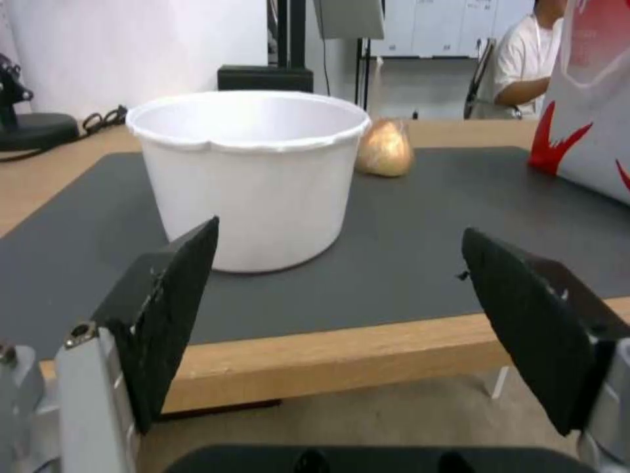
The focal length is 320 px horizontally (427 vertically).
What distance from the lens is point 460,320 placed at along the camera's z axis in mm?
253

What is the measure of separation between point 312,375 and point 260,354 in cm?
3.9

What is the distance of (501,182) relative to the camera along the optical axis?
48.4 centimetres

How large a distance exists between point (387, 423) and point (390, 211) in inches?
34.82

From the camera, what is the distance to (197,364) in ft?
0.71

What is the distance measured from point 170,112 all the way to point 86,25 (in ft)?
1.73

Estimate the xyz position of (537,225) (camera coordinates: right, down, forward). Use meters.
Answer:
(0.268, -0.010, 0.379)

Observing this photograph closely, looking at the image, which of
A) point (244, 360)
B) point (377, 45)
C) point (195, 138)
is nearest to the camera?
point (244, 360)

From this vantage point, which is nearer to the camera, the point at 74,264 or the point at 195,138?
the point at 74,264

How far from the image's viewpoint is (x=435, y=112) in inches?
124.82

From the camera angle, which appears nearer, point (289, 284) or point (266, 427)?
point (289, 284)

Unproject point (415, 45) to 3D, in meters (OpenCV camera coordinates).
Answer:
(0.882, -1.254, 2.782)

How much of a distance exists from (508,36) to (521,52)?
110mm

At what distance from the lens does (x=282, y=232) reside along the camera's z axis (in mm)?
268

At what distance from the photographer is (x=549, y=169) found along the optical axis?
517 mm

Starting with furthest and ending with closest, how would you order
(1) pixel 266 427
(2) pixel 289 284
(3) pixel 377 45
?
(3) pixel 377 45
(1) pixel 266 427
(2) pixel 289 284

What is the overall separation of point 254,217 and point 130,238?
15.7cm

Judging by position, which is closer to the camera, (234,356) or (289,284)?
(234,356)

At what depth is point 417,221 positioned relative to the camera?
376mm

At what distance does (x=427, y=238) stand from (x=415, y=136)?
39.2 centimetres

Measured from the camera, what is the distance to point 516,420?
1129 millimetres

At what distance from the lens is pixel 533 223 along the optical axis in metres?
0.38

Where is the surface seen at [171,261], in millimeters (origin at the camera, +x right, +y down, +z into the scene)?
(-43, 6, 96)
